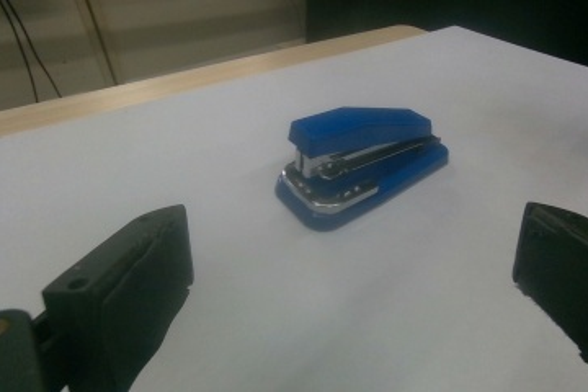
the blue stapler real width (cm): 6.8
